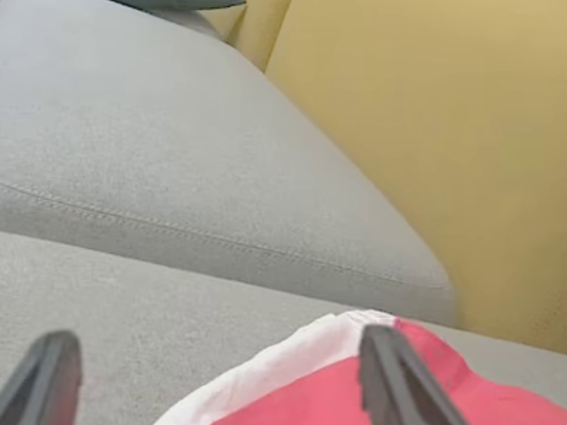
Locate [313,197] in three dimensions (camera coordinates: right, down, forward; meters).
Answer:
(0.032, -0.015, 0.796)

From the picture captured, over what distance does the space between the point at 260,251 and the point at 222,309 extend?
241 mm

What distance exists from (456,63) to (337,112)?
0.319m

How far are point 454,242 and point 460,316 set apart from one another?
10.4cm

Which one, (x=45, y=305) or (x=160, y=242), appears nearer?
(x=45, y=305)

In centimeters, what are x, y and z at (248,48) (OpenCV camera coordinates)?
(-9.2, -41.0, 183.8)

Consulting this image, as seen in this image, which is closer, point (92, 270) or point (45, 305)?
point (45, 305)

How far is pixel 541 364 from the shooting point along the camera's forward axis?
1.817ft

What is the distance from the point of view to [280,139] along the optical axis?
971 millimetres

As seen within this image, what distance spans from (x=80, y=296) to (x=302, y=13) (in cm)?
130.6

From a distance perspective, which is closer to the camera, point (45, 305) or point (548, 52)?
point (45, 305)

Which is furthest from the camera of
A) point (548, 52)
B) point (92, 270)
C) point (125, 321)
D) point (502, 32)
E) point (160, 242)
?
point (502, 32)

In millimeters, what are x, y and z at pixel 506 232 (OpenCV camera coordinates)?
(247, 24, 817)

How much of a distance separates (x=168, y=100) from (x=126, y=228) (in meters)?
0.324

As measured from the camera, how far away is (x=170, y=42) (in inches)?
51.80

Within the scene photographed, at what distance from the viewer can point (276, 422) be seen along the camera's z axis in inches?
11.59

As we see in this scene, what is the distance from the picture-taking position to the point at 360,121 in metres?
1.207

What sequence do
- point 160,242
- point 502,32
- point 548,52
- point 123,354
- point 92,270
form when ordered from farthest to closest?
1. point 502,32
2. point 548,52
3. point 160,242
4. point 92,270
5. point 123,354

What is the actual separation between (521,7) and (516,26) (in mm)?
38

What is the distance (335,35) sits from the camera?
1399 mm

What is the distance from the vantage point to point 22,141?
65.2 centimetres

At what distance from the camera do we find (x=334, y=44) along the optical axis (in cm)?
140.0

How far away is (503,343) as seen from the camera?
1.868ft
